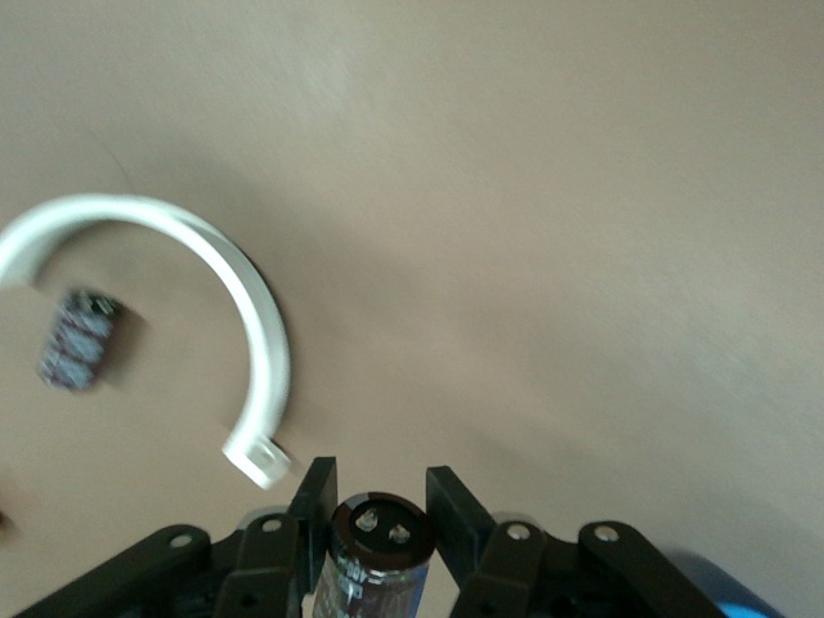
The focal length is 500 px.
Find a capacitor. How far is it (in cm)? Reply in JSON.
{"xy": [374, 555], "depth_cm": 12.3}
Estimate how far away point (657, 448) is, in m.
0.258
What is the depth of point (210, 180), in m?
0.251
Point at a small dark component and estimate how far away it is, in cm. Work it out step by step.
Pixel: (80, 339)
Opposite edges: (60, 387), (97, 292)
Span in the image = √((97 - 60)² + (387 - 292)²) = 102 px
Actual span ≈ 5.2 cm
Distance from the camera = focal length × actual span / span in the image = 500 × 5.2 / 102 = 25.5 cm
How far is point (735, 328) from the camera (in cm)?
24.0
